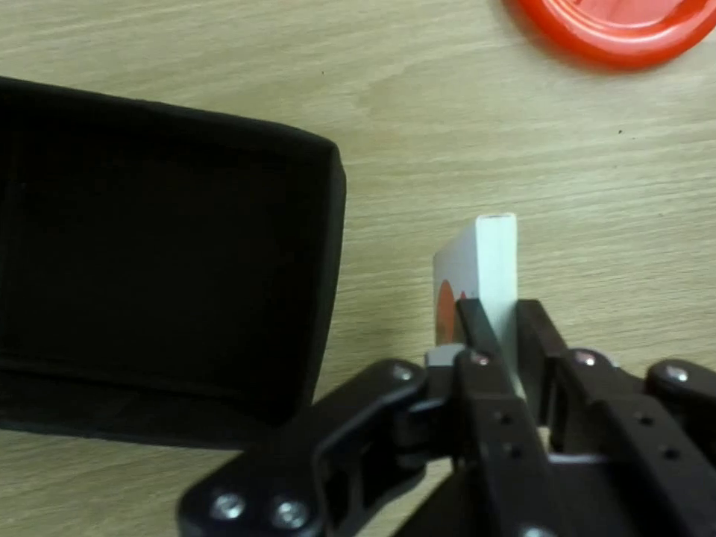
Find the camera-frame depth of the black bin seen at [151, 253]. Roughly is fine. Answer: It's 30 cm away.
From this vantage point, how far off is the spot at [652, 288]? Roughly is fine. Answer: Roughly 30 cm.
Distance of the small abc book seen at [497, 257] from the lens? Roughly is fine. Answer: Estimated at 17 cm.
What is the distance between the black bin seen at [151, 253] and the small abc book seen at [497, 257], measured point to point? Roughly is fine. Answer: My estimate is 20 cm.
